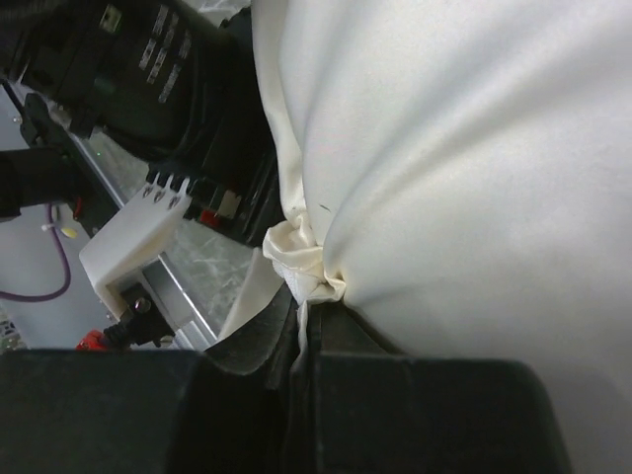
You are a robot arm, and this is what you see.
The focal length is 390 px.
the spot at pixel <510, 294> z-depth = 10 centimeters
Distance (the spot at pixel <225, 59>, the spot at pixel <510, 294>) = 12 centimeters
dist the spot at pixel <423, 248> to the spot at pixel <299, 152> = 5 centimeters
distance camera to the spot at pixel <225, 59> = 14 centimeters
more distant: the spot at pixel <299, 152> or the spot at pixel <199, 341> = The spot at pixel <199, 341>
